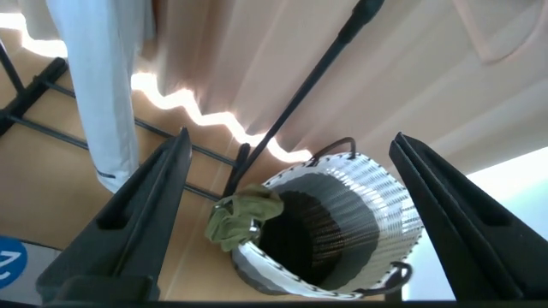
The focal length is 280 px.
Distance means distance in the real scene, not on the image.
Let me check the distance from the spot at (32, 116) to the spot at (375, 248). 113.1 cm
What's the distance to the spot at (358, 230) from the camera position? 91.9 cm
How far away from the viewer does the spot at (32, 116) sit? 86.8 cm
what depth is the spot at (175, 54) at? 93.3 cm
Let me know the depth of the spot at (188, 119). 108.4 cm
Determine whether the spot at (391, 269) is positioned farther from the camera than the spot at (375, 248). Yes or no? No
